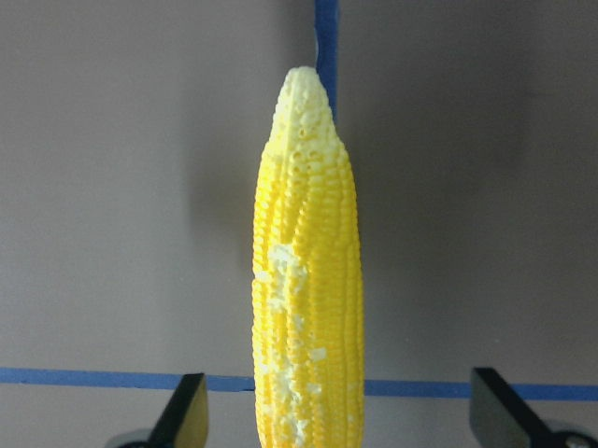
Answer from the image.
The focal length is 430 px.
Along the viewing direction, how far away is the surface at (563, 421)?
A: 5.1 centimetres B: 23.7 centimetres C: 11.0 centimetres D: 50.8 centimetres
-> B
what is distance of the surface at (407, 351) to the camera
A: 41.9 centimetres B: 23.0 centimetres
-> B
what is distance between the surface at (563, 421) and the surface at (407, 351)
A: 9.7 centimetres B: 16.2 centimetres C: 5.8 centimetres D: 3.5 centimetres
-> A
